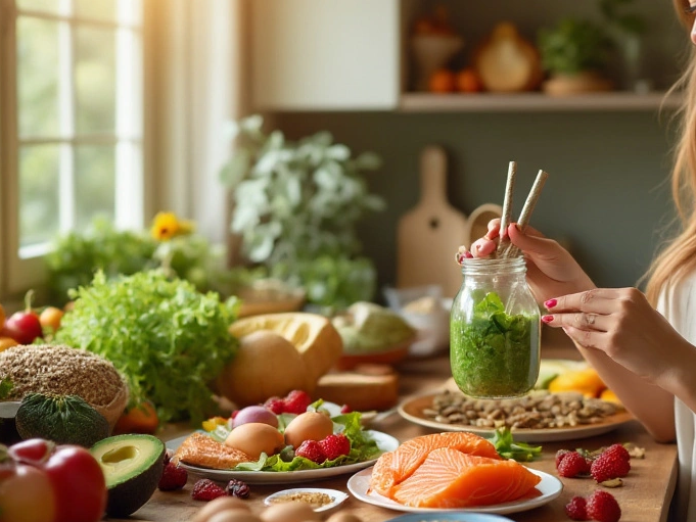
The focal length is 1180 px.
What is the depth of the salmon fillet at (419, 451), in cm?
169.0
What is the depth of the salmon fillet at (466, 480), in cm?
159.4
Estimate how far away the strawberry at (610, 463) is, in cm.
180.3
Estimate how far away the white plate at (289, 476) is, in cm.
175.5
